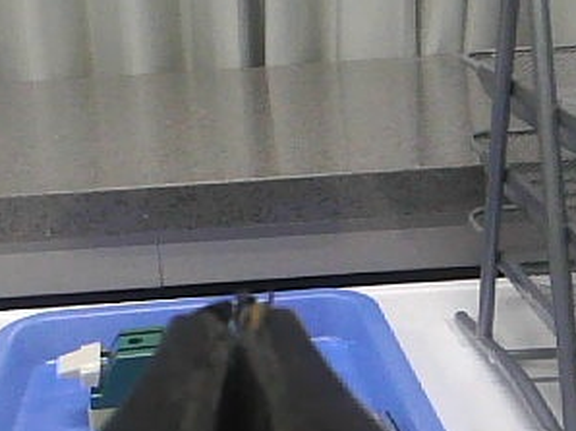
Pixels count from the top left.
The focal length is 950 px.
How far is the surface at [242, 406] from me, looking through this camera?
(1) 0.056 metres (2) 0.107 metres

(2)

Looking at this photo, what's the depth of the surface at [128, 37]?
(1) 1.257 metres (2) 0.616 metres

(1)

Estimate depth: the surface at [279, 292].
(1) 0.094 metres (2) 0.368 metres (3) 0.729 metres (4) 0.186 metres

(3)

